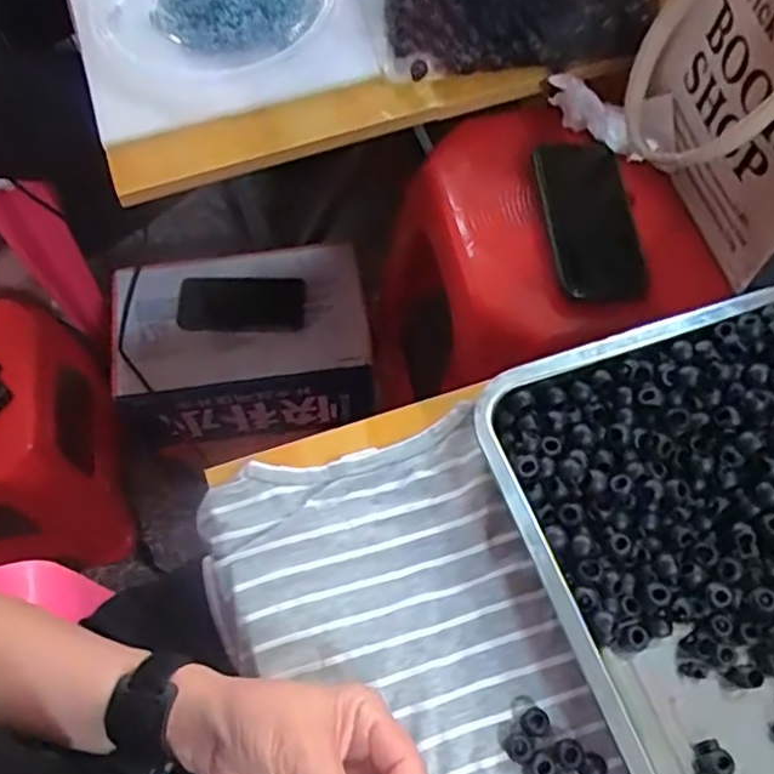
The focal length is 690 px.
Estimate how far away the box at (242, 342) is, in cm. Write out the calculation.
Opposite edges: (110, 359), (372, 357)
True span ≈ 35.7 cm
Span in pixels = √((372 − 110)² + (359 − 357)²) = 262 px
Distance from the camera = focal length × true span ÷ span in pixels = 690 × 35.7 ÷ 262 = 94.0 cm
